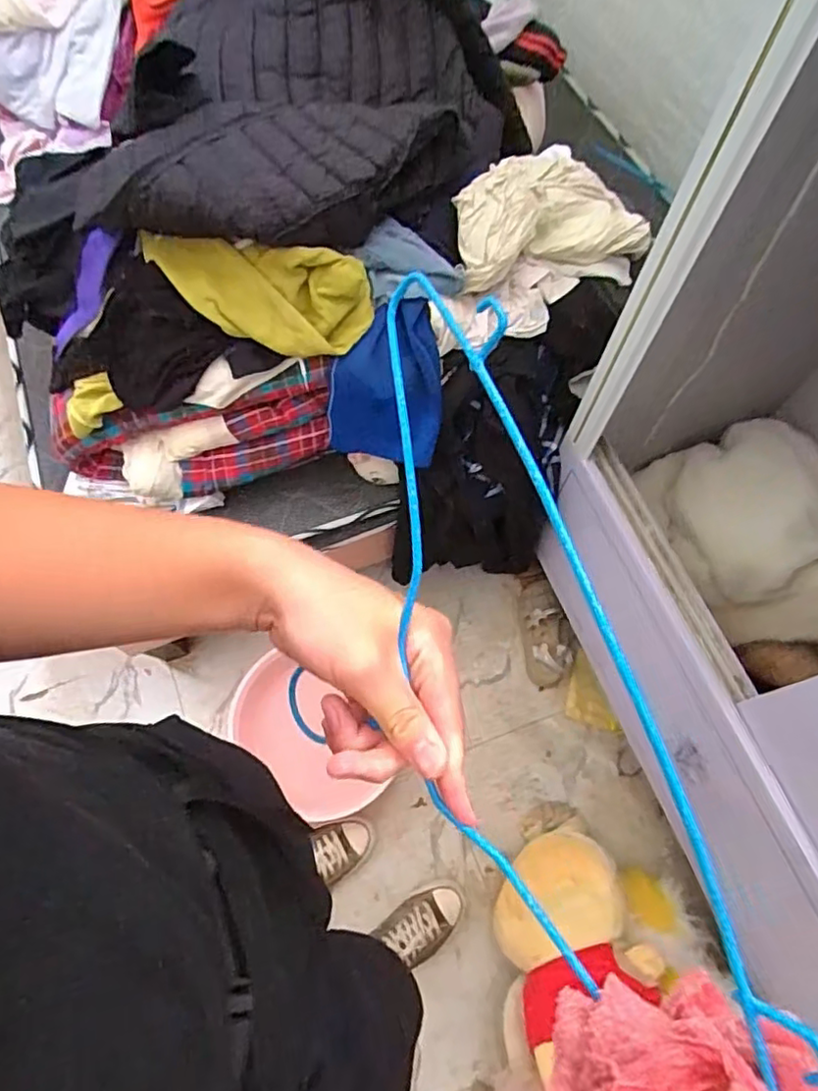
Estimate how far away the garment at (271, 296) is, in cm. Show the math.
Endpoints: (144, 260), (368, 279)
Real span ≈ 33.4 cm
Apparent span = √((368 − 144)² + (279 − 260)²) = 225 px
Focal length ≈ 630 px
Distance from the camera = focal length × real span / apparent span = 630 × 33.4 / 225 = 93.5 cm
